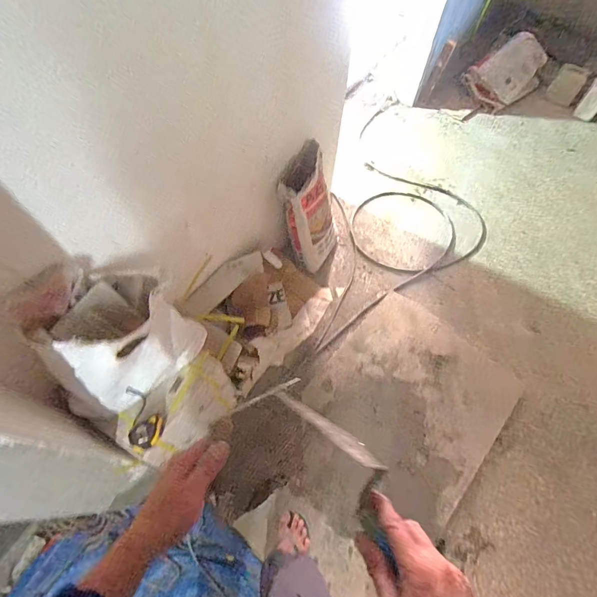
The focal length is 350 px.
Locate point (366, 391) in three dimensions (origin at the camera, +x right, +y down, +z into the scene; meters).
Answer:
(0.282, 0.388, 1.472)

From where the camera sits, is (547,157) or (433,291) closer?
(433,291)

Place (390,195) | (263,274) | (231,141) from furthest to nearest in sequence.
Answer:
(390,195) → (263,274) → (231,141)

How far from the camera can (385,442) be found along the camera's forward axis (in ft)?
4.558

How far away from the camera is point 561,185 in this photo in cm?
217.4

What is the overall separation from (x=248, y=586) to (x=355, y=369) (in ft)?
2.742

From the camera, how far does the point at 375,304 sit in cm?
167.7

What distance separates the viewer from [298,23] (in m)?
1.170

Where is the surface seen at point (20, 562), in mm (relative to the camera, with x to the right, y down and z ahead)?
(-938, 893, 1194)

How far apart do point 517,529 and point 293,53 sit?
6.132 feet

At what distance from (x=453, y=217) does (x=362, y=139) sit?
80.8cm

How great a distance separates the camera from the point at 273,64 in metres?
1.184

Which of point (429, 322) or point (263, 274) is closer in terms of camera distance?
point (263, 274)

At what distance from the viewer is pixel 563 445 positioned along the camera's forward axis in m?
1.449

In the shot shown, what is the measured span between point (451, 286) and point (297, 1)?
4.407ft

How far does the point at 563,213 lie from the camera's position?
2042 mm

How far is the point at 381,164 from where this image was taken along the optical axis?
2.218 m

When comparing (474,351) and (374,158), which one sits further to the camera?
(374,158)

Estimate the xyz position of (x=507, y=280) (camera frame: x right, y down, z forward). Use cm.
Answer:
(104.8, -9.1, 176.9)

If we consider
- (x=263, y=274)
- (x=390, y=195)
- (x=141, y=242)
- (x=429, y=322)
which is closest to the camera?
(x=141, y=242)

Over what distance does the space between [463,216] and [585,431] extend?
1.180 metres

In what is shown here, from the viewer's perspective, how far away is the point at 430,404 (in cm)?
143.1

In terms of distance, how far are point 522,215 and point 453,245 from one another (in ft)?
1.689
